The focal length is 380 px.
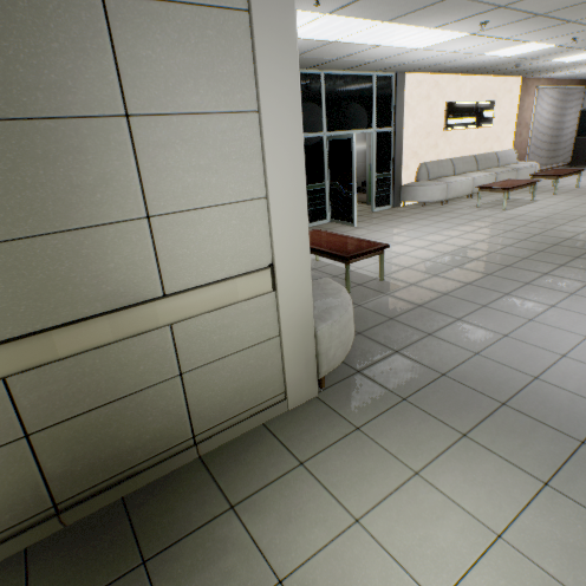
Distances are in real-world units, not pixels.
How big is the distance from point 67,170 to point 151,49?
0.70 meters

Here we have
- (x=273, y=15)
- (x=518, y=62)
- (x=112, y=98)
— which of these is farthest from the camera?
(x=518, y=62)

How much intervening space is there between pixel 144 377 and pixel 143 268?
651 mm

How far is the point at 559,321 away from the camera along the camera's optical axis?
3.92 m

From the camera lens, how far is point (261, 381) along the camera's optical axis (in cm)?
273

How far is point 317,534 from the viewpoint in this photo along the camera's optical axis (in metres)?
2.01

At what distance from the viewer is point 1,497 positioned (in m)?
1.93

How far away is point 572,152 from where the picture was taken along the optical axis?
15622 mm

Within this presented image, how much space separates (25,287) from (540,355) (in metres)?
3.86

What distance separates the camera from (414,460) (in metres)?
2.42

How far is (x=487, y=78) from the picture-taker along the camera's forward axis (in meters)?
11.4

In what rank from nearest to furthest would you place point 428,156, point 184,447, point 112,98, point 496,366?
point 112,98 < point 184,447 < point 496,366 < point 428,156

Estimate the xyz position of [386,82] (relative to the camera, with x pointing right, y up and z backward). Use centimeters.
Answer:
(229, 516, -923)

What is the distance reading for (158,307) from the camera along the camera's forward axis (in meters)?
2.09

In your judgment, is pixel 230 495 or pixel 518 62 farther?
pixel 518 62

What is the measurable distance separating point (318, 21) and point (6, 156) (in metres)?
4.45

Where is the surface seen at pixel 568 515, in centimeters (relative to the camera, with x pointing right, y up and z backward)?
(144, -117, -202)

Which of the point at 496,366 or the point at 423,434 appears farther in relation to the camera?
the point at 496,366

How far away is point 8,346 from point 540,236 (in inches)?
306

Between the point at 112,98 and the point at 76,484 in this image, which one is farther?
the point at 76,484

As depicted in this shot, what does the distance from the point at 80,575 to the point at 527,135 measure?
1656 cm

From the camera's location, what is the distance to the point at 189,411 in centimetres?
245

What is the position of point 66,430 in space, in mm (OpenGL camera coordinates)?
(-1217, -740, -2025)
